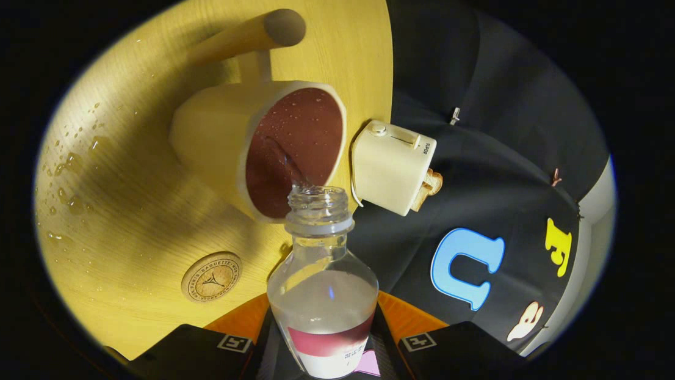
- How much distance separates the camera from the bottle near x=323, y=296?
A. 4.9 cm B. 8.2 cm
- B
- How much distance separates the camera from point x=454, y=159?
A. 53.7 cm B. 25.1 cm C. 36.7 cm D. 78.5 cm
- D
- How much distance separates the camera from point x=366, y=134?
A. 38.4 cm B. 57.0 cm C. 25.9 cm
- A
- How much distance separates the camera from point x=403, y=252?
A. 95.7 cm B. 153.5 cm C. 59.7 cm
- C
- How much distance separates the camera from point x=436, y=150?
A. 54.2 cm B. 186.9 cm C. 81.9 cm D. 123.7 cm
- C
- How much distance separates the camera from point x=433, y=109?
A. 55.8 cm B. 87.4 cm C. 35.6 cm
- B
